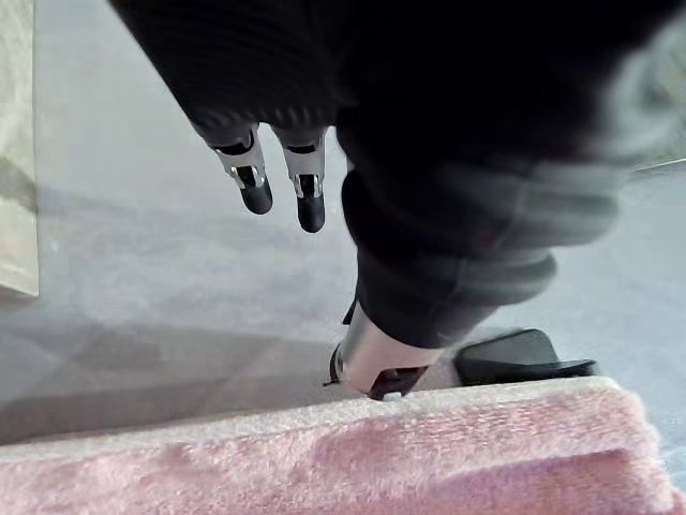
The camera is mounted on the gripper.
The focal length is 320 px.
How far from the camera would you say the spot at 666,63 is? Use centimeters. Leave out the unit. 5.0
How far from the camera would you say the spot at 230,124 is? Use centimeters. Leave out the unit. 9.3
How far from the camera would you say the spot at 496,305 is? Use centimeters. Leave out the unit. 7.2
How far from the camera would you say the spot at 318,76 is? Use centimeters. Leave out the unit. 6.7
